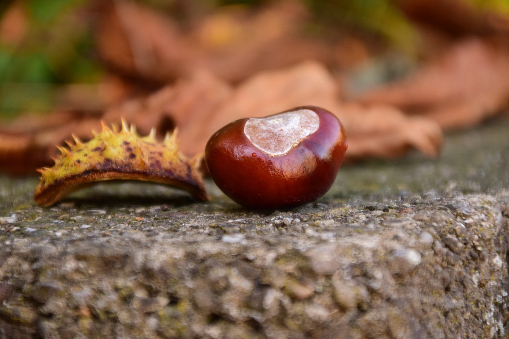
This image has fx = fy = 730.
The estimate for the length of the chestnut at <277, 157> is 1.3 inches.
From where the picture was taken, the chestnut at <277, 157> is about 6.9 inches away.
